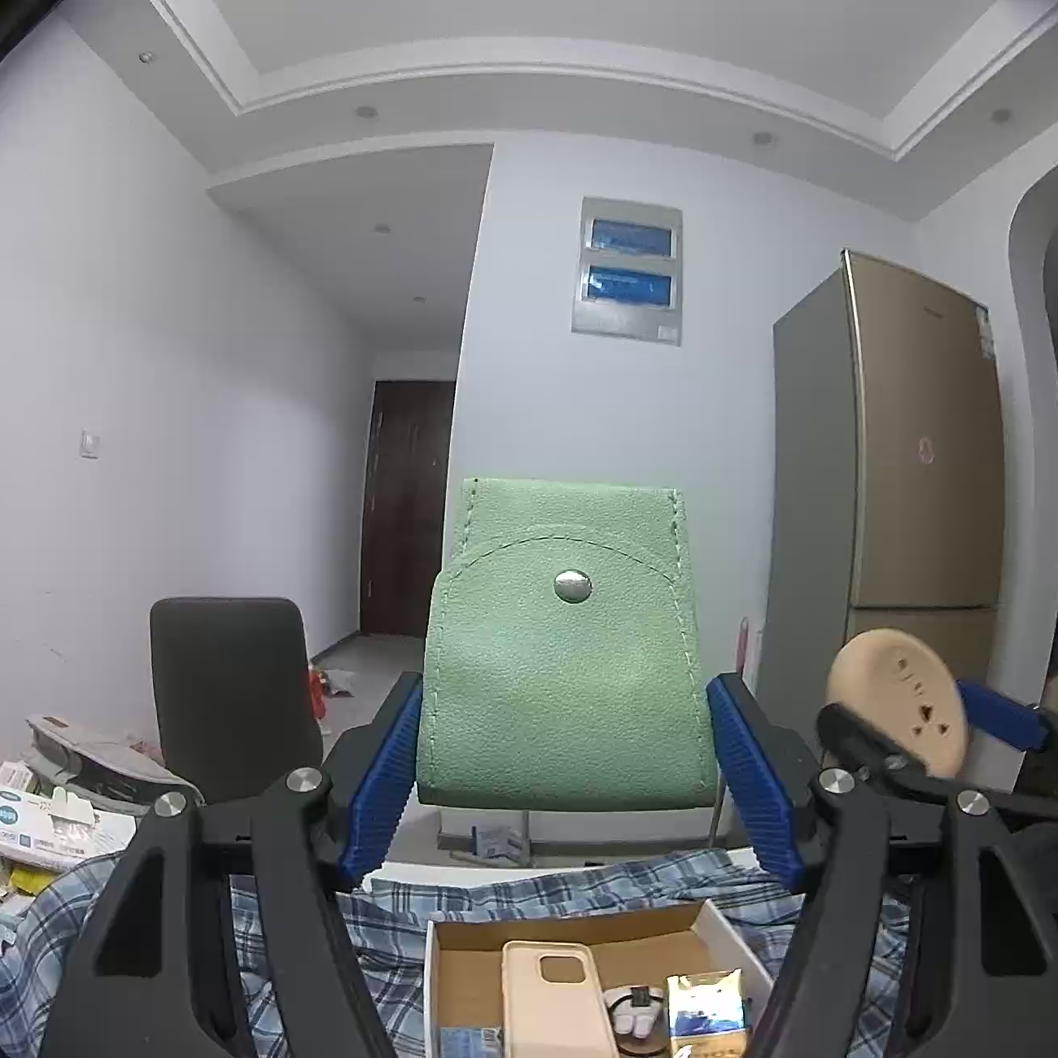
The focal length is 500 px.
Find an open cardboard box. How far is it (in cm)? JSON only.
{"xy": [652, 958], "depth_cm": 31.4}
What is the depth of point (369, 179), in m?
1.492
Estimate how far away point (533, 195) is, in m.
1.332
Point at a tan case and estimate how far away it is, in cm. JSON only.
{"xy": [901, 704], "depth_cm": 16.3}
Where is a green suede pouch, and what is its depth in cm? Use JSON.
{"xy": [561, 675], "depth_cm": 11.8}
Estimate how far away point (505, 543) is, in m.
0.139
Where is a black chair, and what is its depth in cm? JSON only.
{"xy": [233, 692], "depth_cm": 81.8}
